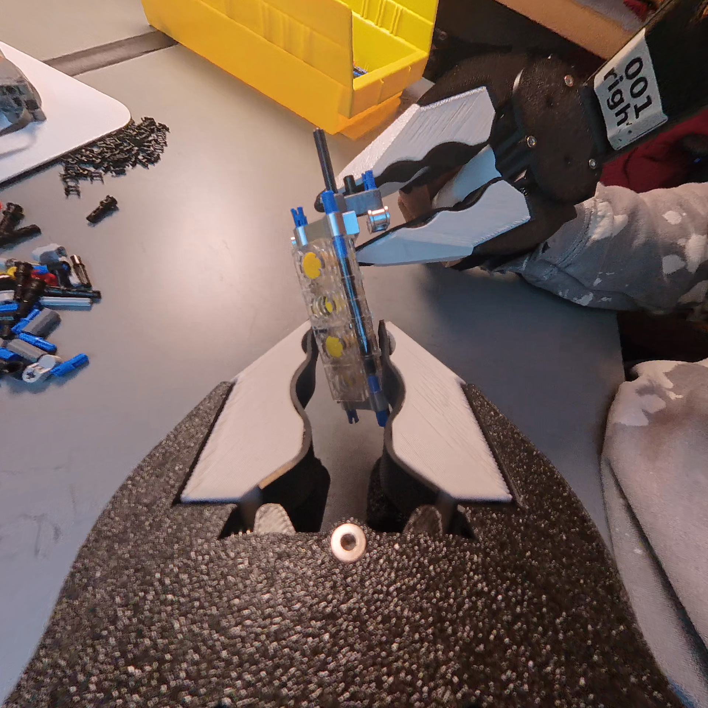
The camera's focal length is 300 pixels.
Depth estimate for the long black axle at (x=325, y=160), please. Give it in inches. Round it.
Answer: around 5 in
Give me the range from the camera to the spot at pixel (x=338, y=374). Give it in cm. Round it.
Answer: around 13 cm
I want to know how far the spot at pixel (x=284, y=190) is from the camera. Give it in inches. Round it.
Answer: around 11 in
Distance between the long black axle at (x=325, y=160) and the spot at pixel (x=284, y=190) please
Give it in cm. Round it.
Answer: around 18 cm
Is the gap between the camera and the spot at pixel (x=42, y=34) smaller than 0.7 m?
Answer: yep
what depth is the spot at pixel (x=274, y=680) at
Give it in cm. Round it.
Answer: around 4 cm
